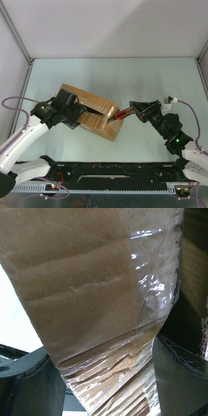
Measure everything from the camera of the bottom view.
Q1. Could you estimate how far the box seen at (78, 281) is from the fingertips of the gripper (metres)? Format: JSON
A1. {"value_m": 0.083}

